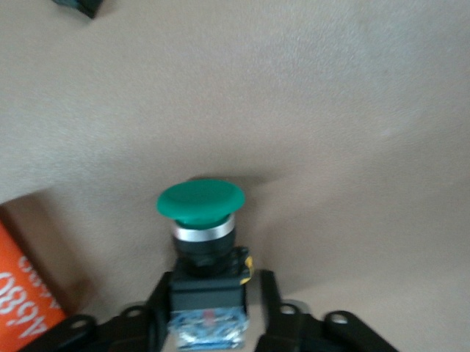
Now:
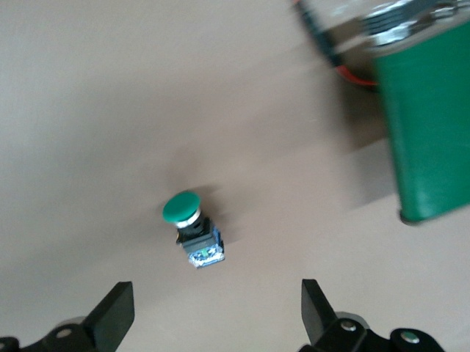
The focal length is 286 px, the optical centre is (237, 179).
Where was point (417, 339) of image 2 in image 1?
on the gripper
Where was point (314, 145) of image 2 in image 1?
out of view
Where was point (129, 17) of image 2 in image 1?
[281, 113]
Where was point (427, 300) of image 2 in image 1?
out of view
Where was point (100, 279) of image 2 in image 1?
out of view
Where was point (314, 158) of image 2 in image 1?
out of view
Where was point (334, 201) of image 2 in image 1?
out of view
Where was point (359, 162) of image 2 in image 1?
out of view
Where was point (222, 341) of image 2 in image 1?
out of view
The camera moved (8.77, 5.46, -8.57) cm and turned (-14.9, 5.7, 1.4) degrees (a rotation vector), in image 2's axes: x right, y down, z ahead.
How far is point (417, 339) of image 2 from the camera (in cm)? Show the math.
In image 1: it moves with the camera, so can't triangulate
Depth by eye ≈ 9.3 cm
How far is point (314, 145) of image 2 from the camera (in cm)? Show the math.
In image 1: out of view, so can't triangulate
Depth by eye ≈ 27.7 cm
